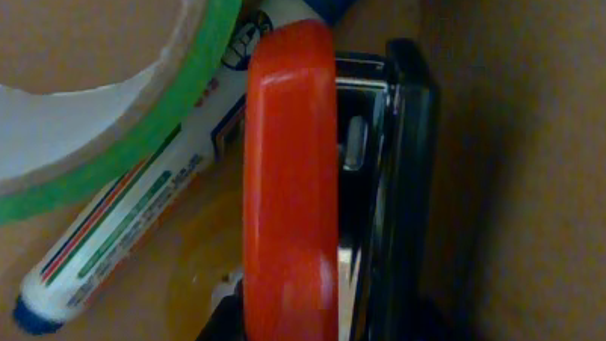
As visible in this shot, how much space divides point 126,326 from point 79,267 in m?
0.033

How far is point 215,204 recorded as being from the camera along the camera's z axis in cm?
12.8

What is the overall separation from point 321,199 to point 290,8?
53 millimetres

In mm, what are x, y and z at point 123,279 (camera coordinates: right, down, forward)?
(-49, 30, 138)

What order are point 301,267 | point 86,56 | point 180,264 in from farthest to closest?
point 180,264 → point 86,56 → point 301,267

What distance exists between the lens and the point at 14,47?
111mm

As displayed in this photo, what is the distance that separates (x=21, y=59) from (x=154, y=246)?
0.055 m

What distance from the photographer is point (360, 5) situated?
113 millimetres

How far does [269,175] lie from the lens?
0.066m

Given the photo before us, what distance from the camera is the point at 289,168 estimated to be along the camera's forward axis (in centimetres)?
6.5

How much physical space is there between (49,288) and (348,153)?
0.086 metres

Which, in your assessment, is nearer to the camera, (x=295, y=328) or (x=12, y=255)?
(x=295, y=328)

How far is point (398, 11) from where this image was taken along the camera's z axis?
0.114 m

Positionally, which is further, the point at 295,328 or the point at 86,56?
the point at 86,56

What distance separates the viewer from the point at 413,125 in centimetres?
6.7

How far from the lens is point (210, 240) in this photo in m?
0.132

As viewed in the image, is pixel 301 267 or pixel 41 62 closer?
pixel 301 267

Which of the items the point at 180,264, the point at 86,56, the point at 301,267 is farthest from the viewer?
the point at 180,264

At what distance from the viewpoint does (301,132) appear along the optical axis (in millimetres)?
65

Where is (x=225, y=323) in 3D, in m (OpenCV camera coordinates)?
(-0.012, 0.025, 0.082)

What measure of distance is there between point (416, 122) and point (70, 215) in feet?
0.323

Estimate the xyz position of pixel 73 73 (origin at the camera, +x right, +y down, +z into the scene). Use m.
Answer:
(-0.052, -0.022, 0.114)

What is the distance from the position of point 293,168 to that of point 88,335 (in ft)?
0.359
